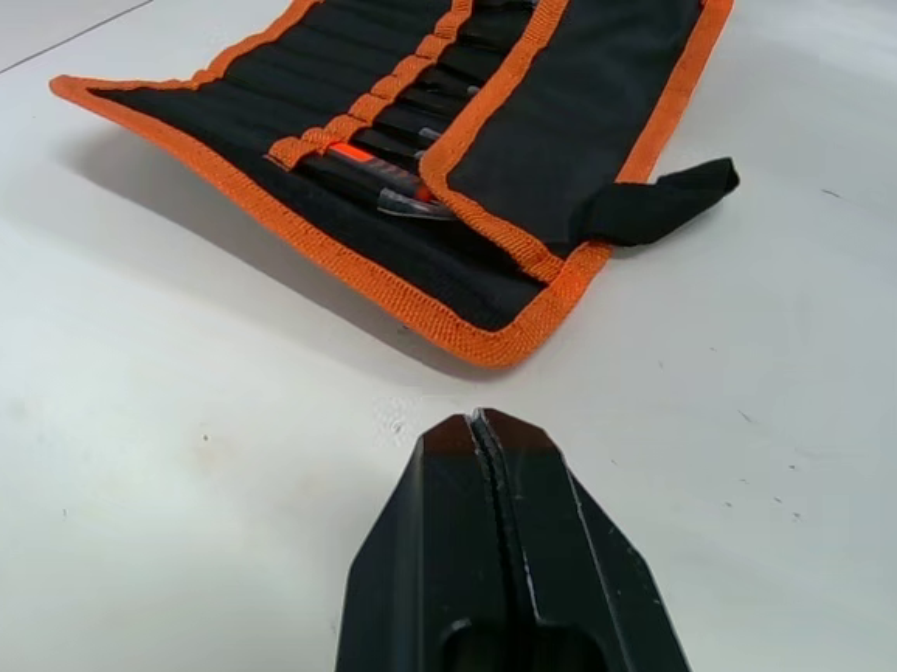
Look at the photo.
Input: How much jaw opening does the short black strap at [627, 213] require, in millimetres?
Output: About 16 millimetres across.
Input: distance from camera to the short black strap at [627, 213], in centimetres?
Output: 18.6 centimetres from the camera.
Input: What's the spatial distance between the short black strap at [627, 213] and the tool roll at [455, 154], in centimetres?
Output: 5.9 centimetres or so.
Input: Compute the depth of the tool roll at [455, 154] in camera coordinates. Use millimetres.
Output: That's 202 millimetres.
